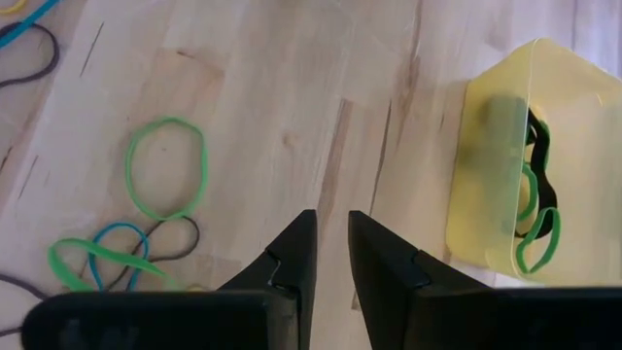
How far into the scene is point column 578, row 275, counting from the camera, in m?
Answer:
0.267
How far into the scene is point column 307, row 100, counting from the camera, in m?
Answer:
0.237
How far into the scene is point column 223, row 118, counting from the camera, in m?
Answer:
0.214
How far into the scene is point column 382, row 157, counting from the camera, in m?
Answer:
0.256
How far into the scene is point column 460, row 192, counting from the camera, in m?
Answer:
0.267
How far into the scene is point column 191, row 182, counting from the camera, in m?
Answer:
0.203
